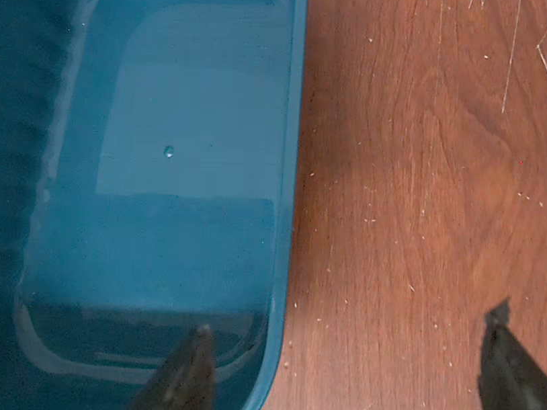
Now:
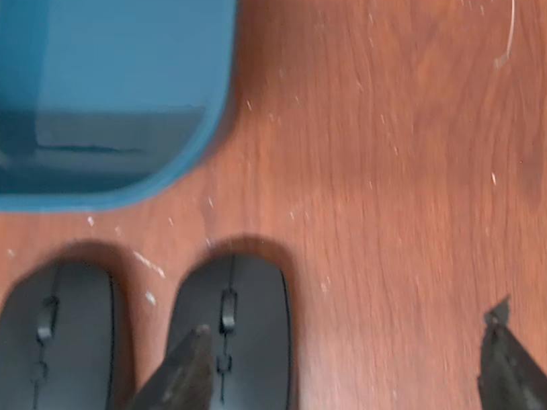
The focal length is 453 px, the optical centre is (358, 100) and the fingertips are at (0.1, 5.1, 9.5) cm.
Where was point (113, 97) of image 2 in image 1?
[162, 294]
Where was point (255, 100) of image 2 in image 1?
[301, 300]
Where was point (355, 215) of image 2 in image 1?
out of view
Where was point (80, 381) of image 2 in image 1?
out of view
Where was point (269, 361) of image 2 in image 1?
out of view
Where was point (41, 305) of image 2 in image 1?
out of view
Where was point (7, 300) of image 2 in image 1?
out of view
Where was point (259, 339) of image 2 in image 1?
out of view
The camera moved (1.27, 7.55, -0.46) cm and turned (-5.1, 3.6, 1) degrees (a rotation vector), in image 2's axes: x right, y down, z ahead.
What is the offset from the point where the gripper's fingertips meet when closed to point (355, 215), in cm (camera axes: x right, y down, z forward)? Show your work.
Match in image 1: out of view, so can't triangulate
Estimated depth ≈ 23.1 cm
Right of the camera ≈ -0.2 cm
Down from the camera ≈ 5.5 cm
Offset = (right, down, depth) - fingertips = (-0.2, 5.5, 23.1) - (0.1, 5.1, 9.5) = (-0.3, 0.4, 13.6) cm
Is that point where the fingertips would close? no
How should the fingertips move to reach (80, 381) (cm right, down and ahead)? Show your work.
Match in image 1: out of view, so can't triangulate
Estimated depth ≈ 19.2 cm
Right of the camera ≈ -11.8 cm
Down from the camera ≈ 11.2 cm
Offset = (right, down, depth) - fingertips = (-11.8, 11.2, 19.2) - (0.1, 5.1, 9.5) = (-11.9, 6.1, 9.7) cm
Is that point where the fingertips would close? no
